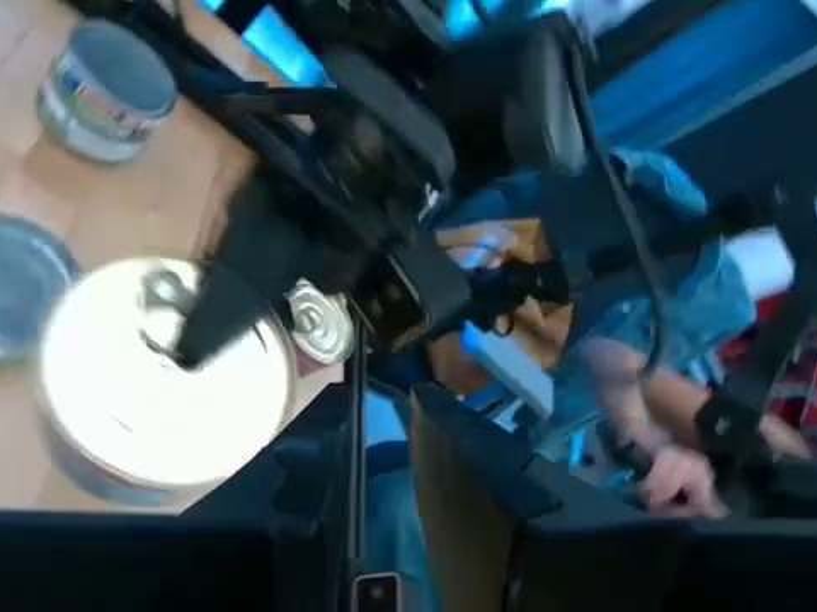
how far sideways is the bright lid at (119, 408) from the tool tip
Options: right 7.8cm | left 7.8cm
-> left 7.8cm
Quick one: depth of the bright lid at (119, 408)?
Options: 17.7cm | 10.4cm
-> 17.7cm
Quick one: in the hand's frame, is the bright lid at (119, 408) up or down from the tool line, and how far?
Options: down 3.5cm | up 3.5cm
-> down 3.5cm
